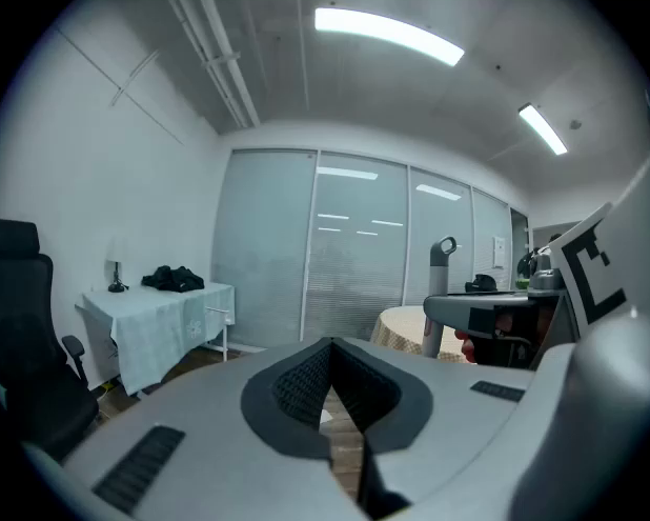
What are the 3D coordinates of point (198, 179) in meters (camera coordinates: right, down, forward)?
(-1.429, -0.910, 1.412)

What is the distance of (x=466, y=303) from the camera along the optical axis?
10.5 cm

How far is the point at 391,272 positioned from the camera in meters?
1.65

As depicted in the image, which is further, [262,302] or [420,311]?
[262,302]

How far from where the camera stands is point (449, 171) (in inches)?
66.13

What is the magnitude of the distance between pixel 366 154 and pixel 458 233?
1.52 m

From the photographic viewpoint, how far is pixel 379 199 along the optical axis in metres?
1.64

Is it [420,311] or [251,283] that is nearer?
[420,311]

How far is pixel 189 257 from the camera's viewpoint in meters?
1.47

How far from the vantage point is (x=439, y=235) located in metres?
1.67

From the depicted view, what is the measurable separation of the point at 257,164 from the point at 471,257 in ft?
9.70

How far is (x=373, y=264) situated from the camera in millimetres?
1645

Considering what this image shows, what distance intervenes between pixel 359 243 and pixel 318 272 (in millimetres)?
521

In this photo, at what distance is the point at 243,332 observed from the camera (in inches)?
62.80

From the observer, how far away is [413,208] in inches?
65.05

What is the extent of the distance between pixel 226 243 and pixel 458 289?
112.06 inches

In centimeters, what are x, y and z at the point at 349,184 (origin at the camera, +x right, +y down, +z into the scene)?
(26.8, -83.2, 163.4)

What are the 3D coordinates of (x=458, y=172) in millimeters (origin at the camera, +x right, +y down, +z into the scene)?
(1886, -1268, 1686)

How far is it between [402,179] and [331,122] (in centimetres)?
113.2

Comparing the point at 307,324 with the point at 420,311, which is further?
the point at 307,324

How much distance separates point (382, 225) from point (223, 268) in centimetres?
179.6
